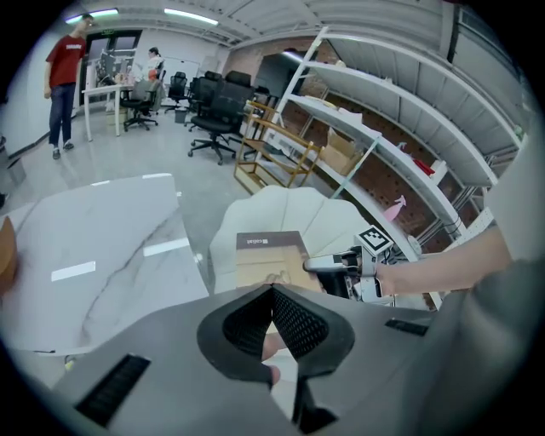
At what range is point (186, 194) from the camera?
938mm

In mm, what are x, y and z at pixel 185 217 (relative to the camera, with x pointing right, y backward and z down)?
(-601, -801, -11)

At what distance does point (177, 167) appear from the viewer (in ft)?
3.651

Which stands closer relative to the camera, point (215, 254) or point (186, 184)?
point (215, 254)

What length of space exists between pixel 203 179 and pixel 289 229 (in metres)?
0.982

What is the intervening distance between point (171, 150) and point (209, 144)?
1.645ft

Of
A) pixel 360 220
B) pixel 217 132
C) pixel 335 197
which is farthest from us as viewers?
pixel 217 132

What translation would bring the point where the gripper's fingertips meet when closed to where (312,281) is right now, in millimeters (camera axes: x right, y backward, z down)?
(72, -121, 68)

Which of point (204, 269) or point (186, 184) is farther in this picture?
point (186, 184)

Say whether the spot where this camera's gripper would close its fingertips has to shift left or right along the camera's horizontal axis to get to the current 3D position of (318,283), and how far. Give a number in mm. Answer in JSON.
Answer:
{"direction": "right", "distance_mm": 85}

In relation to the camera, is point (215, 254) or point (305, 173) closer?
point (215, 254)

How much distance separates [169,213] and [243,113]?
142.5cm

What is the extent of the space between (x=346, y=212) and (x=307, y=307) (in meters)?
0.701

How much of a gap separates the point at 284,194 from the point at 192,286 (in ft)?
2.069

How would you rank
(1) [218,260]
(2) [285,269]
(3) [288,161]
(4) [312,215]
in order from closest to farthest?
1. (2) [285,269]
2. (1) [218,260]
3. (4) [312,215]
4. (3) [288,161]

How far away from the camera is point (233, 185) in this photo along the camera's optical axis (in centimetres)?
128.2

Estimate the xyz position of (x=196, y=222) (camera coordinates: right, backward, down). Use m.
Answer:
(-0.517, -0.812, 0.024)

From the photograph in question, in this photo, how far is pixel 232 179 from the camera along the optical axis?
134.7cm

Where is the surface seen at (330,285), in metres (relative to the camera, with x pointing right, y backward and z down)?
(0.123, -0.239, 0.139)

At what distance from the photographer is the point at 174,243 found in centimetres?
27.5

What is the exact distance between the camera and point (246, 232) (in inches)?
23.73

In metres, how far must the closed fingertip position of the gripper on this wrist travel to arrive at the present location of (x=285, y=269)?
0.145

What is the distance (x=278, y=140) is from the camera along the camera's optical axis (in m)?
1.957

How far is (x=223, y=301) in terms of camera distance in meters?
0.078

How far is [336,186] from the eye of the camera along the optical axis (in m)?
1.551

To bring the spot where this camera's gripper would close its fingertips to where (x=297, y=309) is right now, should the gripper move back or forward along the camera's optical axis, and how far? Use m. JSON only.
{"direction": "back", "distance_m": 0.035}

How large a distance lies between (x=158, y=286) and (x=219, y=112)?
1969 millimetres
